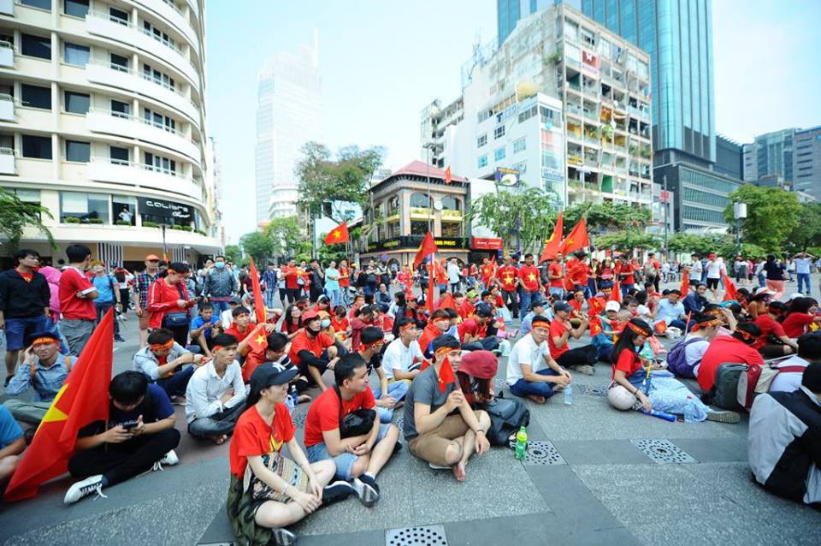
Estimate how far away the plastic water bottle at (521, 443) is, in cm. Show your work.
Edge pixels: (521, 426), (521, 461)
Real size ≈ 33.2 cm
Apparent size = 461 - 426 = 35 px
Focal length ≈ 360 px
Distance = focal length * real size / apparent size = 360 * 33.2 / 35 = 341.5 cm
